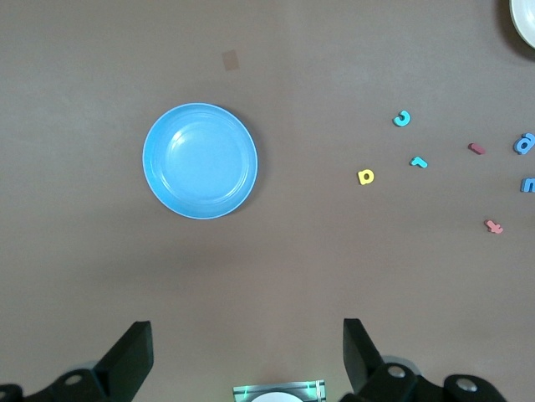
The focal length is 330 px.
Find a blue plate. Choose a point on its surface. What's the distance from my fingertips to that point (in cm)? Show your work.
Where the fingertips would meet: pixel (249, 327), depth ~ 16.4 cm
Blue plate: pixel (199, 151), depth ~ 56.7 cm
Forward = object depth - fingertip depth = 56.7 - 16.4 = 40.3 cm
Right of the fingertips ~ -11.4 cm
Down from the fingertips ~ -15.6 cm
Straight-line distance = sqrt(forward**2 + right**2 + down**2) = sqrt(40.3**2 + (-11.4)**2 + (-15.6)**2) = 44.7 cm
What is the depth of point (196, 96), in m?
0.55
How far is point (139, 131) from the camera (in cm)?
56.6
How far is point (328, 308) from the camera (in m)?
0.64
